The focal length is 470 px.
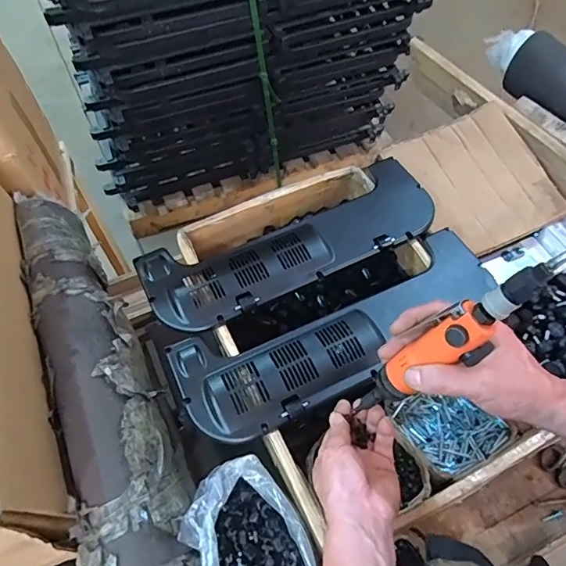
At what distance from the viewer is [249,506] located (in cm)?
58.3

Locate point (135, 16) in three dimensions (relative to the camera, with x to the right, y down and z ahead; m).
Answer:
(-0.365, -0.659, 1.166)

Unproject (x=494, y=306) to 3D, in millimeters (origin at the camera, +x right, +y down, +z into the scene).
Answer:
(176, 20, 392)

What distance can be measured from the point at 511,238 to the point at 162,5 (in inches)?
38.82

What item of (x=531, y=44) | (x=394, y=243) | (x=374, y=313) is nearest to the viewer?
(x=374, y=313)

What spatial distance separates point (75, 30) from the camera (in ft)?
3.773

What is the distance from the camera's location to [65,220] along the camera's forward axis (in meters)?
0.788

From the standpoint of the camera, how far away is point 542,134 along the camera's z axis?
86.5 centimetres

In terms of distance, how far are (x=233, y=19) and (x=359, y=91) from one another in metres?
0.712

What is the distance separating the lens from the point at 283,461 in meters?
0.580

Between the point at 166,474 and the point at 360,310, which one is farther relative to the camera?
the point at 360,310

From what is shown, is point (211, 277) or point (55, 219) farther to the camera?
point (55, 219)

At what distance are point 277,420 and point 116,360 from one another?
0.768 ft

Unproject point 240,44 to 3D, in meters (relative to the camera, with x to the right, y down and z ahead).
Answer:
(-0.117, -0.653, 1.293)

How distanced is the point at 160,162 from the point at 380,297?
1328 mm

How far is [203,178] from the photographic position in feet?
5.870

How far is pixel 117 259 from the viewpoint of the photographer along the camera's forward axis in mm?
1409

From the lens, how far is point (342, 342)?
0.640 meters

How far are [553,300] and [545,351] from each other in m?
0.112

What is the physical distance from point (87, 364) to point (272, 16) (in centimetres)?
107.9

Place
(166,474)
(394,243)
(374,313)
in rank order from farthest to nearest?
1. (394,243)
2. (374,313)
3. (166,474)

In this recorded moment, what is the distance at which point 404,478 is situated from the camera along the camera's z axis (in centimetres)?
67.1

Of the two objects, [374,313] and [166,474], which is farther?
[374,313]
